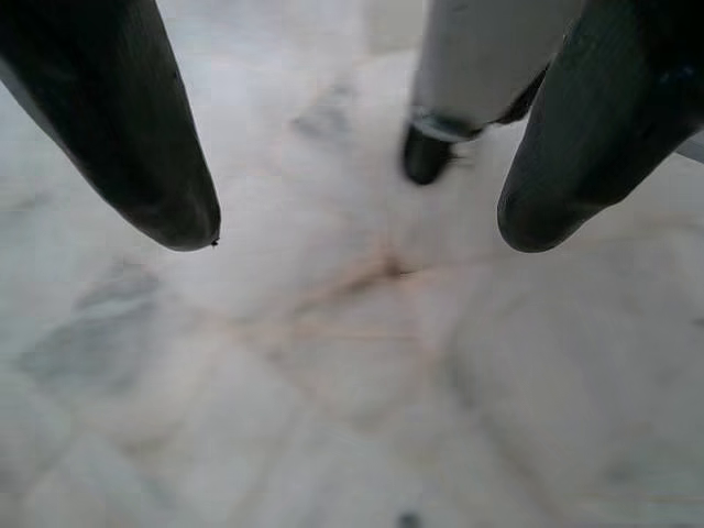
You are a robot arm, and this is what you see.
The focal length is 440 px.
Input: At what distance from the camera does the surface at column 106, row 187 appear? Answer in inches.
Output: 3.0 in
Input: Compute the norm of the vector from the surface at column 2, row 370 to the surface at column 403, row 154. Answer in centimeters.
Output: 76.0 cm
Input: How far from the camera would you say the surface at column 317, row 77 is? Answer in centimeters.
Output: 62.8 cm
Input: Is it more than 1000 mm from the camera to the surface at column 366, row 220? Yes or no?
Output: no
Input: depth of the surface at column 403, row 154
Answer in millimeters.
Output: 624 mm
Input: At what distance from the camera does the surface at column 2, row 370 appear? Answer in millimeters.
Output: 739 mm
